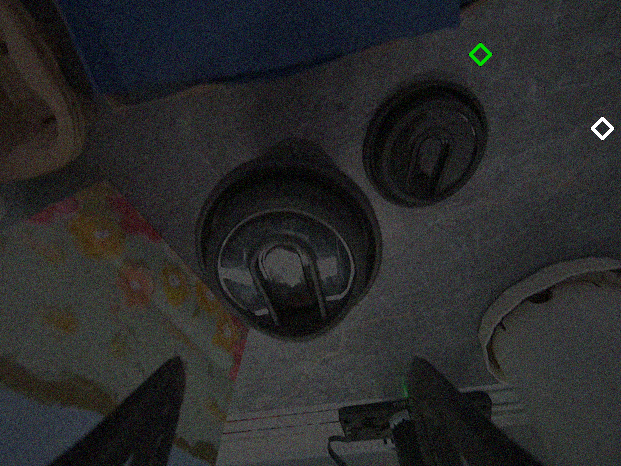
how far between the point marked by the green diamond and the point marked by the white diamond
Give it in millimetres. approximately 112 mm
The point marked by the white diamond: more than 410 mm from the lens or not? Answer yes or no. no
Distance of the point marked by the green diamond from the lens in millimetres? approximately 181 mm
